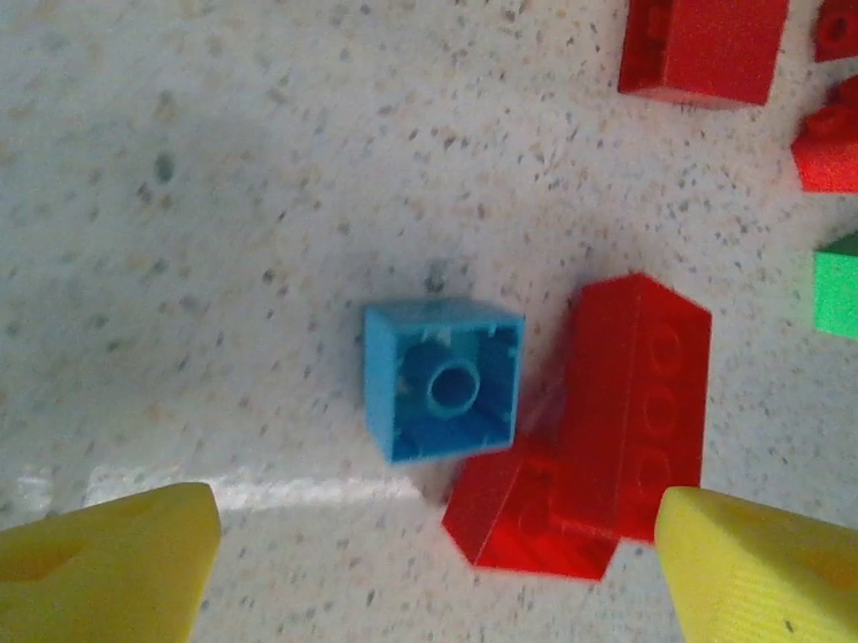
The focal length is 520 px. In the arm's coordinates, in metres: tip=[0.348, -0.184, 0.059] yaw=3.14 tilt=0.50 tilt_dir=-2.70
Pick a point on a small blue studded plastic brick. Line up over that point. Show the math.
Small blue studded plastic brick: at (444, 394)
Spot straight below the gripper: (388, 451)
Gap right in the picture: about 0.015 m
Gap up in the picture: about 0.010 m
Picture right, in the arm's axes = (cos(yaw), sin(yaw)) = (cos(3.14), sin(3.14)) = (-1.000, 0.002)
Picture up, in the arm's axes = (-sin(yaw), cos(yaw)) = (-0.002, -1.000)
Move = gap right * picture right + gap up * picture up = 0.015 * (-1.000, 0.002) + 0.010 * (-0.002, -1.000) = (-0.015, -0.010) m
Target = tip + move = (0.348, -0.184) + (-0.015, -0.010) = (0.333, -0.194) m
Length of the move = sqrt((-0.015)^2 + (-0.010)^2) = 0.018 m
Lined up before moving (within 0.02 m)? 0.018 < 0.02, so yes
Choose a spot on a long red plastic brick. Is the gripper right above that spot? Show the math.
Long red plastic brick: at (638, 402)
Spot straight below the gripper: (388, 451)
Gap right in the picture: about 0.059 m
Gap up in the picture: about 0.006 m
Picture right, in the arm's axes = (cos(yaw), sin(yaw)) = (cos(3.14), sin(3.14)) = (-1.000, 0.002)
Picture up, in the arm's axes = (-sin(yaw), cos(yaw)) = (-0.002, -1.000)
Move = gap right * picture right + gap up * picture up = 0.059 * (-1.000, 0.002) + 0.006 * (-0.002, -1.000) = (-0.059, -0.006) m
Target = tip + move = (0.348, -0.184) + (-0.059, -0.006) = (0.289, -0.190) m
Length of the move = sqrt((-0.059)^2 + (-0.006)^2) = 0.059 m
Lined up (within 0.02 m)? 0.059 >= 0.02, so no
